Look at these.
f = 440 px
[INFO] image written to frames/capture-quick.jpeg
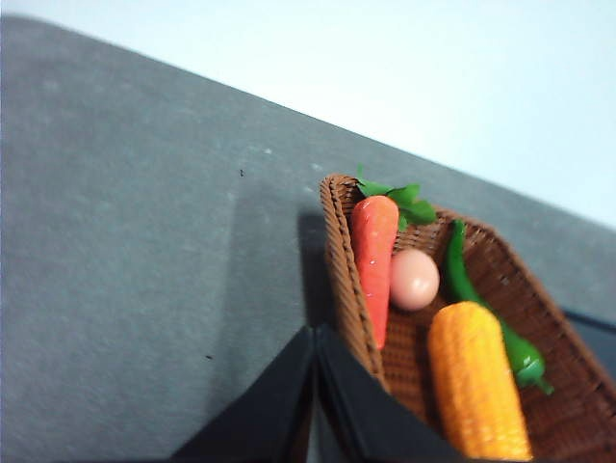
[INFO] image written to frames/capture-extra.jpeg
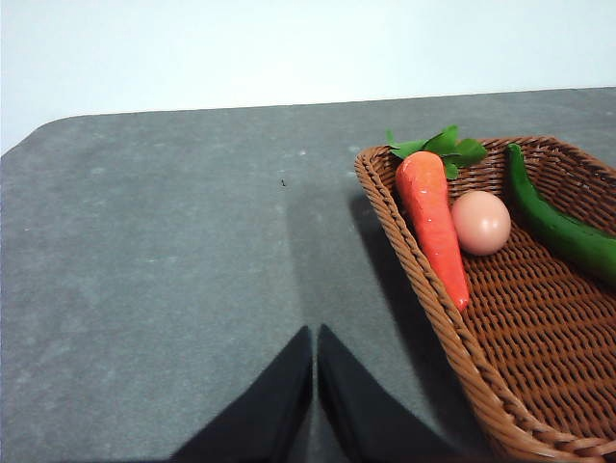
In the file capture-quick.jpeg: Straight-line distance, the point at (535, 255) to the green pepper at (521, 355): 0.347 m.
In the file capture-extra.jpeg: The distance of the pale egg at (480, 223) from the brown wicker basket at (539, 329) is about 0.082 m.
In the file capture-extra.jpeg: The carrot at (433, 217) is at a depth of 0.318 m.
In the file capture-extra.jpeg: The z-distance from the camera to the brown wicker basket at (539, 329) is 0.273 m.
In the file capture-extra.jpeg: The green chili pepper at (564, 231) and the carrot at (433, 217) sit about 0.096 m from each other.
